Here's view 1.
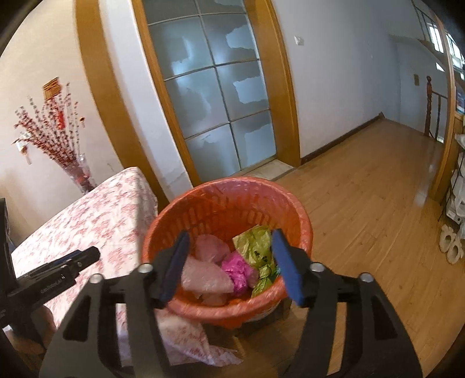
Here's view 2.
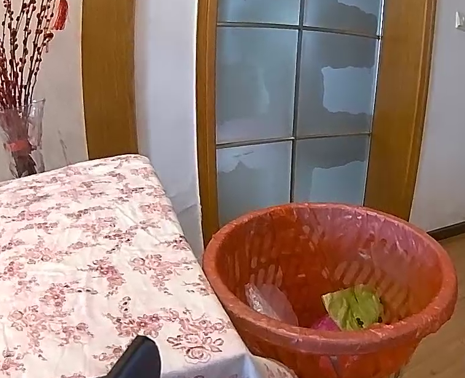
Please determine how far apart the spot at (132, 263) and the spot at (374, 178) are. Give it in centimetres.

170.9 cm

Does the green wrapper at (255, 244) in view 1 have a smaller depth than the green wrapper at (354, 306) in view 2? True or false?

true

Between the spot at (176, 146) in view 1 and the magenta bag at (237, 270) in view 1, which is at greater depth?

the spot at (176, 146) in view 1

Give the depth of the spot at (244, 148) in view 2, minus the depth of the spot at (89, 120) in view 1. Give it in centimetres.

95.6 cm

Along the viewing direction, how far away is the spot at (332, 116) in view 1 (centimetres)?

166.2 cm

